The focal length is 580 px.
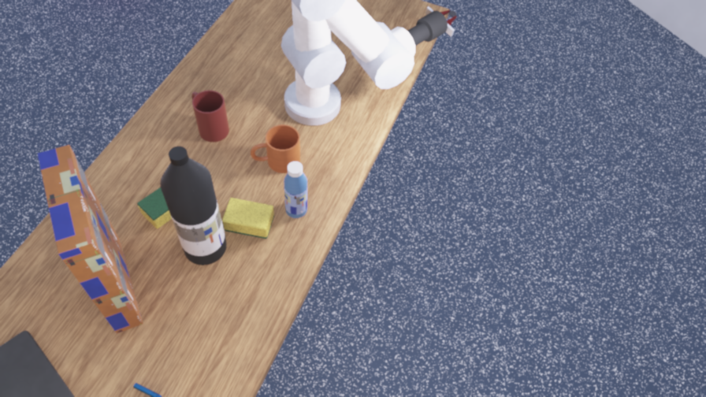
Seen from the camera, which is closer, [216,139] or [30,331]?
[30,331]

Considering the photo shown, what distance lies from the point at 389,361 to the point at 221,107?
1.11 m

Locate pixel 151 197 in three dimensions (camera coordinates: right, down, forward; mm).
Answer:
(-424, -2, 1225)

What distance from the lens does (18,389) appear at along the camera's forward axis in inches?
40.00

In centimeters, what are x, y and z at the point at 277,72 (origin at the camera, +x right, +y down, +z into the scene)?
(-19.6, -32.9, 151.1)

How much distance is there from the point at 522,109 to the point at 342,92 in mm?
1477

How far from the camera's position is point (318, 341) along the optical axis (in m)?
2.02

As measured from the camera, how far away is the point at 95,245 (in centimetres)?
86.3

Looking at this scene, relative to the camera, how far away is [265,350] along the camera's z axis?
109.5 centimetres

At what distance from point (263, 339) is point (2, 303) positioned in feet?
1.66

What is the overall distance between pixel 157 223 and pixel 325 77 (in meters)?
0.48

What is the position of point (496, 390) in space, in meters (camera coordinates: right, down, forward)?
(0.482, 0.647, 1.962)

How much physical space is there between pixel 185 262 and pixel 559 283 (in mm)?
1531

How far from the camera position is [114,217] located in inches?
48.65

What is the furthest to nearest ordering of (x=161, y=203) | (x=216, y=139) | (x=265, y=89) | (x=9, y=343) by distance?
(x=265, y=89) → (x=216, y=139) → (x=161, y=203) → (x=9, y=343)

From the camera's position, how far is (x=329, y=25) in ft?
4.00

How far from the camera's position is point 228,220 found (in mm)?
1203

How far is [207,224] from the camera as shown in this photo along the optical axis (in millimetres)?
1076

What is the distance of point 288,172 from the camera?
1.15 metres

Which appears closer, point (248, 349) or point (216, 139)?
point (248, 349)

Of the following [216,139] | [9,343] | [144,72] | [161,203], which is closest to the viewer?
[9,343]

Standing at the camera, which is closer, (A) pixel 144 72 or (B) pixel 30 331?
(B) pixel 30 331

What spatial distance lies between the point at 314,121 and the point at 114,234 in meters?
0.52
